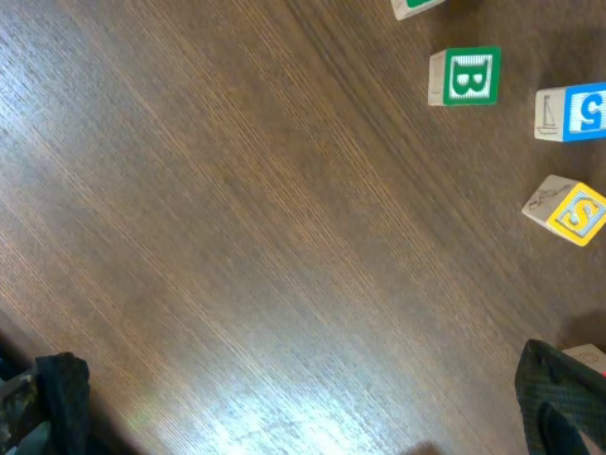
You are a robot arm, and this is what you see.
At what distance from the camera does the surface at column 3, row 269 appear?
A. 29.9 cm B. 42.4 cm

A

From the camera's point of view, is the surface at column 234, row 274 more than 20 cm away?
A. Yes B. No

A

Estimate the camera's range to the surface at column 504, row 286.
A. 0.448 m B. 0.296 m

B

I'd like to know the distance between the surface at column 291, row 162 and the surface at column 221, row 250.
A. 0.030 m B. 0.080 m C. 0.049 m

B

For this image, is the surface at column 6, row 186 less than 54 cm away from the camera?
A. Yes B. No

A

